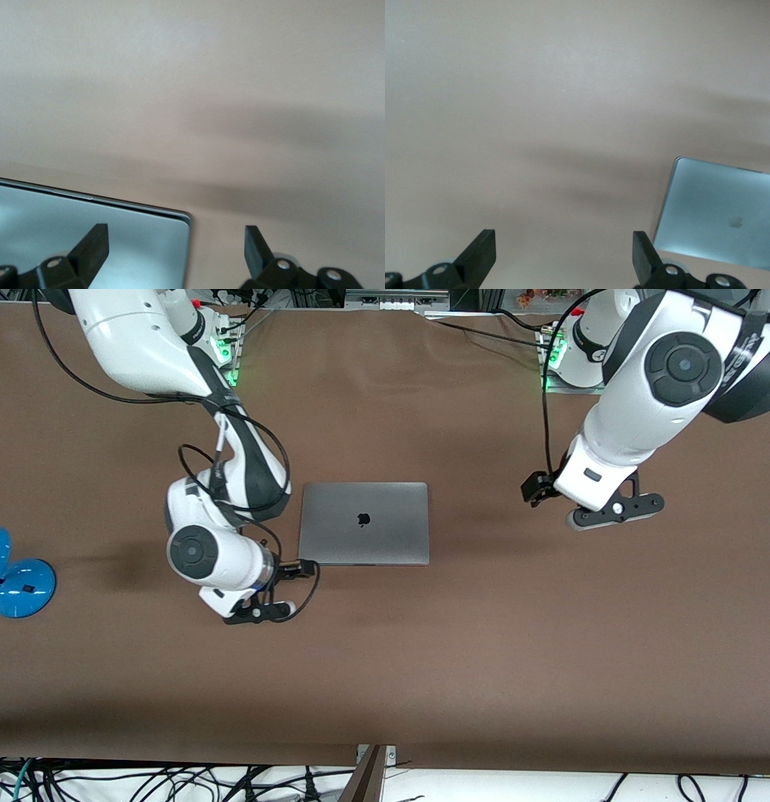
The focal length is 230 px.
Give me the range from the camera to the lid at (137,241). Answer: approx. 29.2cm
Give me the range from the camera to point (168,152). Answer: approx. 26.6cm
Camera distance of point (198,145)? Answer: approx. 25.9cm
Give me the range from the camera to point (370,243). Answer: approx. 26.2cm
